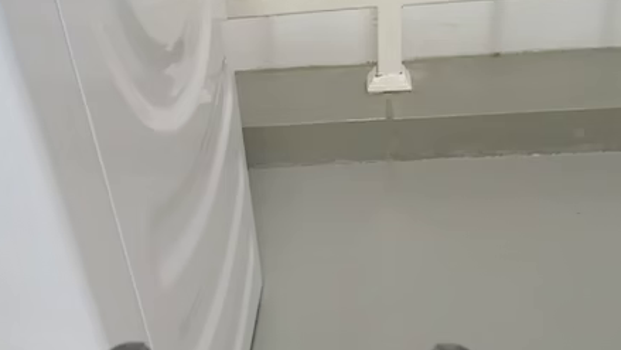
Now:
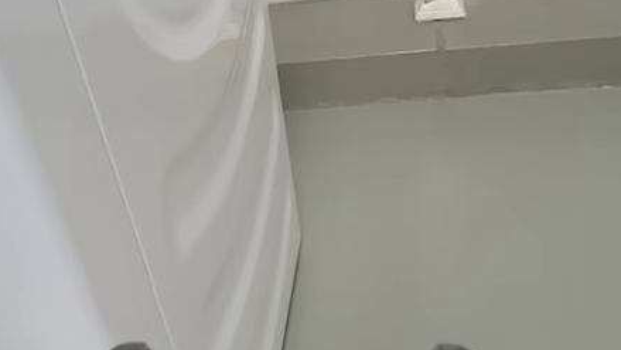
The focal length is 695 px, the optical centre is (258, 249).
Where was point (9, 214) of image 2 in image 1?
[37, 250]
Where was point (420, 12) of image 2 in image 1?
[372, 84]
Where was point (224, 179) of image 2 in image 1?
[197, 228]
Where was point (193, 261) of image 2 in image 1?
[171, 295]
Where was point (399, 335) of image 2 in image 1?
out of view
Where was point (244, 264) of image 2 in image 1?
[212, 302]
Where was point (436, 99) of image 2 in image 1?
[387, 162]
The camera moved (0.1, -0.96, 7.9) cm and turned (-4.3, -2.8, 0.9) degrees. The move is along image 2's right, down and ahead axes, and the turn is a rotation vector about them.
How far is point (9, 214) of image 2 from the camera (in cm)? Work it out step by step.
Same point in image 1: (37, 250)
Lens distortion: small
Corrected for the turn = (37, 250) rotated by (4.3, 2.8, -0.9) degrees = (73, 201)
Disparity in x = 73 - 9 = 64 px
Pixels from centre = 73 - 258 = -185 px
Depth = (focal length * move right - pixels from centre * move ahead) / disparity = (695 * 0.1 - (-185) * 7.9) / 64 = (69.5 - (-1461.5)) / 64 = 1531 / 64 = 23.9 cm
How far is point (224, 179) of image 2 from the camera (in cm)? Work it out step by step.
Same point in image 1: (197, 228)
Lens distortion: small
Corrected for the turn = (197, 228) rotated by (4.3, 2.8, -0.9) degrees = (230, 176)
Disparity in x = 230 - 224 = 6 px, too small to triangulate
Depth by eye: about 43.2 cm
